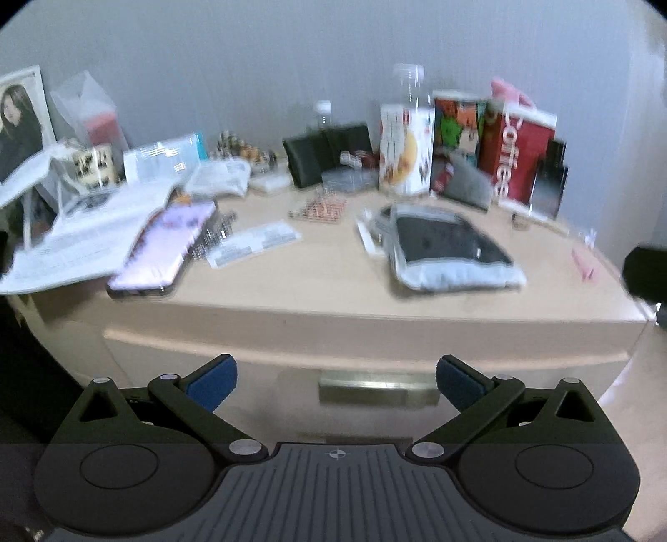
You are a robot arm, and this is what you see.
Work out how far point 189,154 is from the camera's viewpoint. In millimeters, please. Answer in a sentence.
The distance from the camera to point 189,154 is 423 mm.
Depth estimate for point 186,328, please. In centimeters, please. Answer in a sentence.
Seen from the camera, point 186,328 lies at a depth of 23.2 cm.
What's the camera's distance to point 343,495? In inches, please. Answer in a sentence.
From the lens, point 343,495 is about 1.8 in away.
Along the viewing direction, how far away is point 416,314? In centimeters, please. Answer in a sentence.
Measured from the camera, point 416,314 is 20.7 cm away.
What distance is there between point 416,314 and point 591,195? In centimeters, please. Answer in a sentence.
The estimated distance from point 591,195 to point 416,314 is 57.8 cm.
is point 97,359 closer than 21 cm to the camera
no
